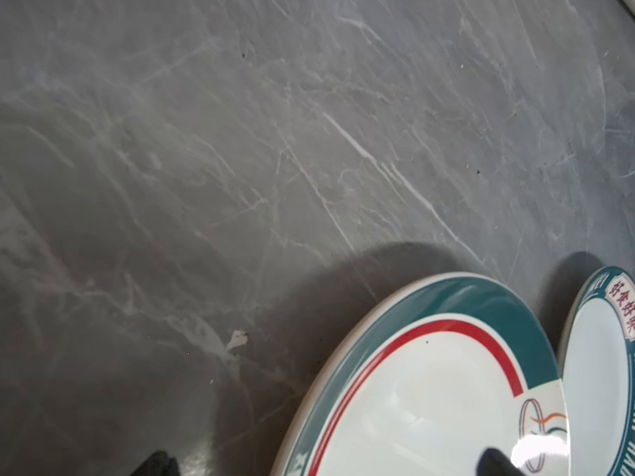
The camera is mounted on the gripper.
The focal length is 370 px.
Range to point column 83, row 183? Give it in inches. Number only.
4.2
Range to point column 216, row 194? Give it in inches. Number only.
5.0
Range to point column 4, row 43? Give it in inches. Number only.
4.0
